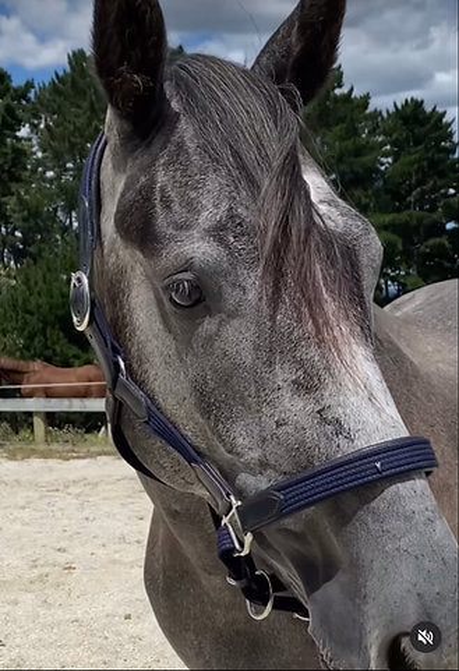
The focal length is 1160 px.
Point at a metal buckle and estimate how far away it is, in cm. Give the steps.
Location: (232, 532)
Endpoints: (230, 495), (244, 555)
Span in the image = √((244 − 230)² + (555 − 495)²) = 62 px
Actual span ≈ 5.6 cm
Depth = focal length × actual span ÷ span in the image = 1160 × 5.6 ÷ 62 = 104.8 cm
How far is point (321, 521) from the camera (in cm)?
97.7
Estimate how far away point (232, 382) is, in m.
1.014
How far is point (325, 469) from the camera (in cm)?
96.0
